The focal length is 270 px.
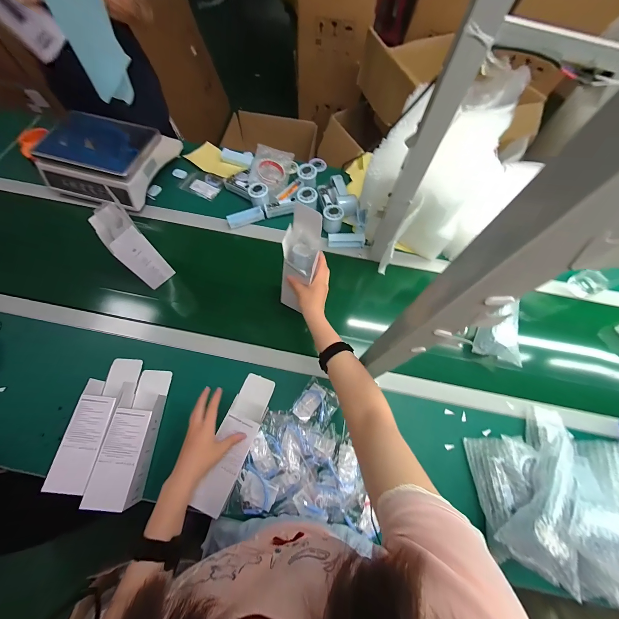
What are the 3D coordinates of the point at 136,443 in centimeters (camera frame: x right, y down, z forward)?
(-32.3, 24.9, 49.5)

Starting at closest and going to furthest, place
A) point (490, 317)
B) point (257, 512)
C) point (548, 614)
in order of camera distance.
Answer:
point (490, 317) → point (257, 512) → point (548, 614)

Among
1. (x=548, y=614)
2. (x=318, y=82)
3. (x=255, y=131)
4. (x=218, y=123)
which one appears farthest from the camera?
(x=218, y=123)

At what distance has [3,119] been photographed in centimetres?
92.0

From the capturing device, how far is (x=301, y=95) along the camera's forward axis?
1.637 metres

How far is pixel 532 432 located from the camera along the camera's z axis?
0.571 metres

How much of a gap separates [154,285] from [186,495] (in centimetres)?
48.3

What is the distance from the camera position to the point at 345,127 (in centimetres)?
151.9

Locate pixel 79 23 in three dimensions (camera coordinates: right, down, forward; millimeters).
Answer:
(-218, -271, 252)

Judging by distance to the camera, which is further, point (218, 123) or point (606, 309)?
point (218, 123)

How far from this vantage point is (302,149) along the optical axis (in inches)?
52.15

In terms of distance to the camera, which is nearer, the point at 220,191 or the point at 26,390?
the point at 26,390

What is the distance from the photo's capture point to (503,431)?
1.949ft

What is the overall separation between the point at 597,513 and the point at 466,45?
67.6 centimetres

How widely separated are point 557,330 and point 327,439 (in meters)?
0.841

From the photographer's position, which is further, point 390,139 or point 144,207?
point 144,207

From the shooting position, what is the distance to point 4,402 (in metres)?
0.579

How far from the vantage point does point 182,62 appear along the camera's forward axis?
155.7 centimetres

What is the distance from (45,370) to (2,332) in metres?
0.136

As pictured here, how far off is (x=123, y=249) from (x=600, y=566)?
3.147 ft

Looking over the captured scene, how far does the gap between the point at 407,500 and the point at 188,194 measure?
900 millimetres

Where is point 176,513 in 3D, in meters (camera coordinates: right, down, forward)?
(-0.191, 0.293, 0.382)

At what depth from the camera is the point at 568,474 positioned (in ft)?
1.466
